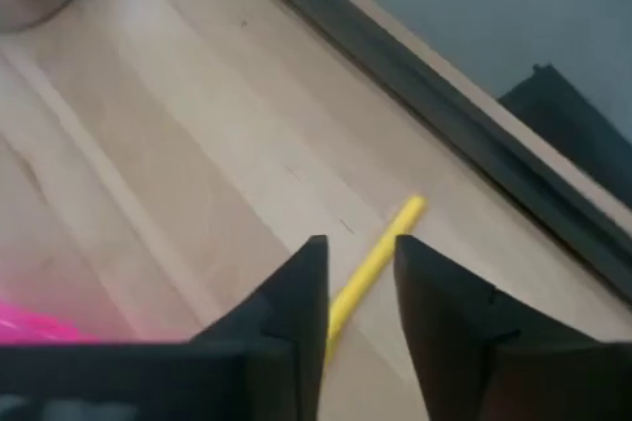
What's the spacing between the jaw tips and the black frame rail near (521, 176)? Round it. Approximately 13 centimetres.
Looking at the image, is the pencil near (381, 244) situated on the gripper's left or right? Right, as far as I can tell.
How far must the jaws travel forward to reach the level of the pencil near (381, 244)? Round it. Around 9 centimetres to go.
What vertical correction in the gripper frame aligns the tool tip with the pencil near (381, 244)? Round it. Move the gripper 5 centimetres down.
